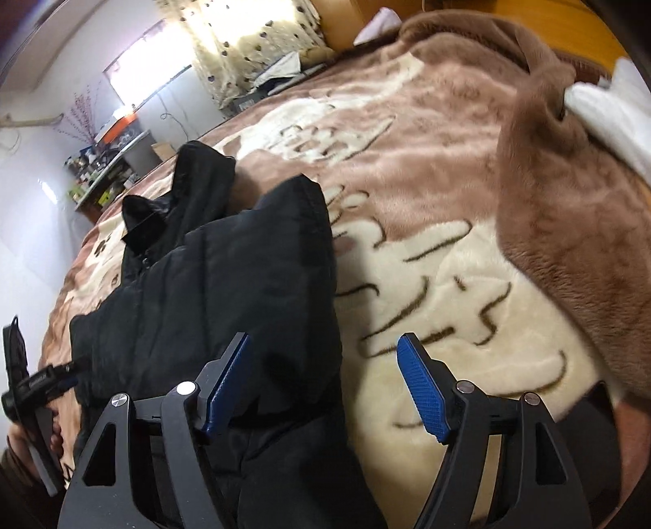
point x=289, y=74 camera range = 1111 millimetres.
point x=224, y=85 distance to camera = 1199 millimetres.
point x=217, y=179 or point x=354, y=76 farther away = Point x=354, y=76.
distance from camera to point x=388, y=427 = 149 millimetres.
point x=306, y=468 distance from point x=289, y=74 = 1639 millimetres.
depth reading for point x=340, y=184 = 309 millimetres.
